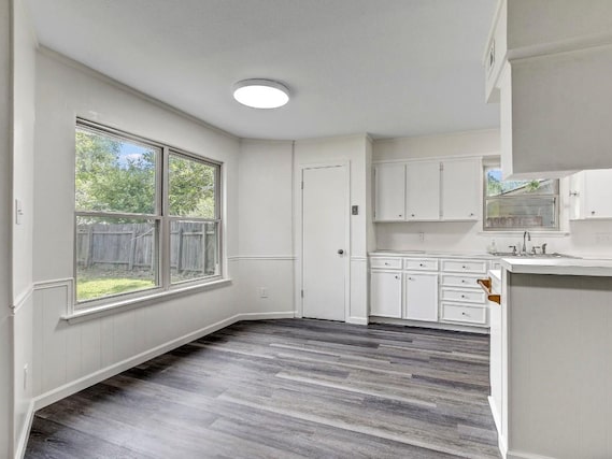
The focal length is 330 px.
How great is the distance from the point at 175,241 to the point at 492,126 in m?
3.86

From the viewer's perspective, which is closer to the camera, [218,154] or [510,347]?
[510,347]

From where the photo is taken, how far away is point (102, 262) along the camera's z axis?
110 inches

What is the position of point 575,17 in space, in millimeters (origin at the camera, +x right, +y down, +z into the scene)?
(1270, -996, 1499)

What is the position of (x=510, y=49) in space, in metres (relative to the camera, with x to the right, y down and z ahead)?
(1.01, -0.89, 1.59)

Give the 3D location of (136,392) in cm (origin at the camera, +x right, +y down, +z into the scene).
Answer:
(-125, 120, 245)

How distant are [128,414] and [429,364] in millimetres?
2370

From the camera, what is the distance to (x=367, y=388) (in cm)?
246

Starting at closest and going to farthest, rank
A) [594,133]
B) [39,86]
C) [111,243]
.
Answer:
[594,133] < [39,86] < [111,243]

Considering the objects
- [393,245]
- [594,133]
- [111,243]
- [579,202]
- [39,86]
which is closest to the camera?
[594,133]

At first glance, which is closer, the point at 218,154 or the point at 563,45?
the point at 563,45

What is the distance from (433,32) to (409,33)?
15 centimetres

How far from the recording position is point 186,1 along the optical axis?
1800 mm

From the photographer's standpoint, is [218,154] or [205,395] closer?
[205,395]

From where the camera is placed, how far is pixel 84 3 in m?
1.83

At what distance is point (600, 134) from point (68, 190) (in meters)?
3.28

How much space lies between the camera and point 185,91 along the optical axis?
295 centimetres

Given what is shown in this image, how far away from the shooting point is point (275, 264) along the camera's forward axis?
4512 millimetres

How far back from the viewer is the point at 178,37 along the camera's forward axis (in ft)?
6.97

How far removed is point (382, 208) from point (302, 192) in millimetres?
1108

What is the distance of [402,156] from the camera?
14.4 feet

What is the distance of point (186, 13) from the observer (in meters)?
1.90

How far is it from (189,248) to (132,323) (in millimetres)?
1030
